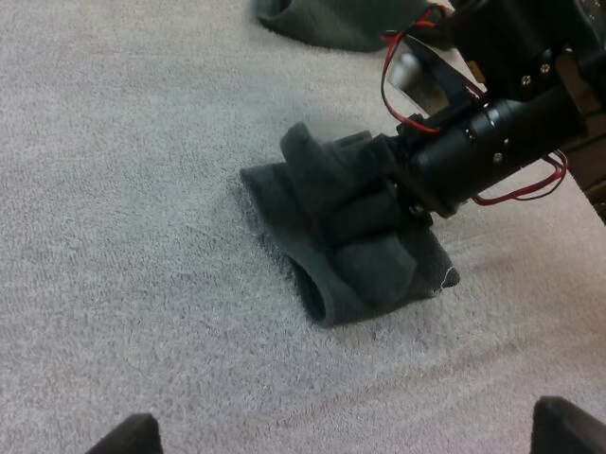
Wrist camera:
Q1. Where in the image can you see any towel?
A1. (361, 265)

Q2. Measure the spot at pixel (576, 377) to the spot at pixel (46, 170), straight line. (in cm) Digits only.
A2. 42.4

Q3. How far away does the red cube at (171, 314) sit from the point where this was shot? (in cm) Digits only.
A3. not found

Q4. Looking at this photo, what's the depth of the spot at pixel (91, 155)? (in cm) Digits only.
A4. 36.8

